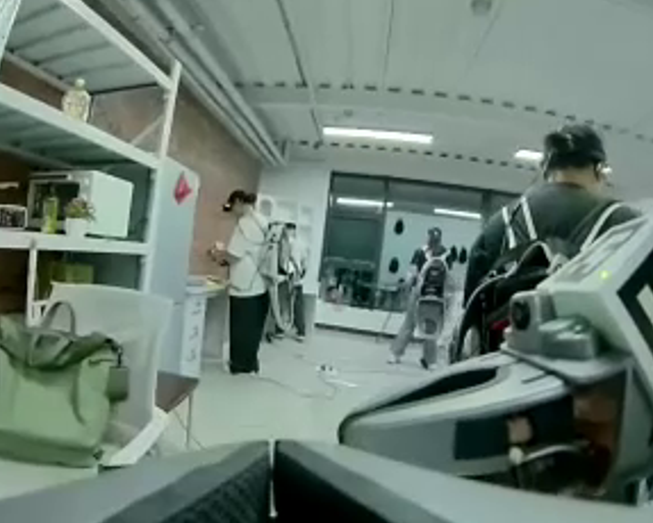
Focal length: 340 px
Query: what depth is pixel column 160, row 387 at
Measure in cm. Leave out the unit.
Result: 130.1
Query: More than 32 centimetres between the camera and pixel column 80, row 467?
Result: yes
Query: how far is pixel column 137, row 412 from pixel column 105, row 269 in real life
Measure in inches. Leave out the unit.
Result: 39.6
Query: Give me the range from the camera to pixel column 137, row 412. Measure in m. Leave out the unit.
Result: 0.804
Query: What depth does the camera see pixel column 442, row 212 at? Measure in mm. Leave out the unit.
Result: 4648
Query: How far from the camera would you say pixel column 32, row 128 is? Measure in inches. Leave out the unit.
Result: 38.1
